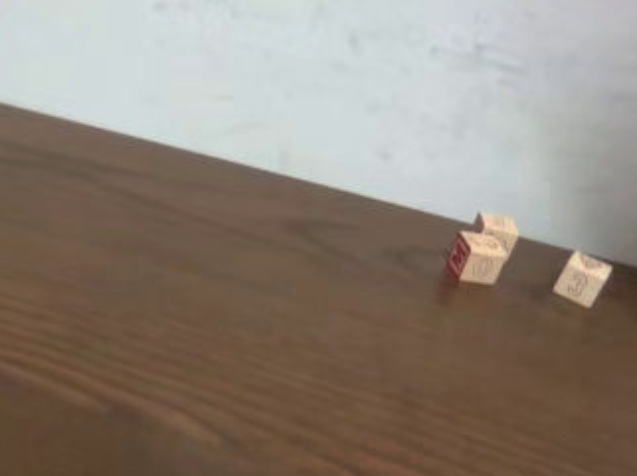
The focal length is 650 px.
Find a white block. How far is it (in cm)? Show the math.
Location: (477, 255)
Edge pixels: (467, 281), (487, 235)
Size in pixels = sqrt((487 - 467)^2 + (281 - 235)^2) = 50 px
Actual size ≈ 3.8 cm
Distance from the camera = focal length * actual size / size in pixels = 650 * 3.8 / 50 = 49.4 cm
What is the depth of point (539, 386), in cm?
41.2
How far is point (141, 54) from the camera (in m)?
0.589
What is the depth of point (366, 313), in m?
0.449
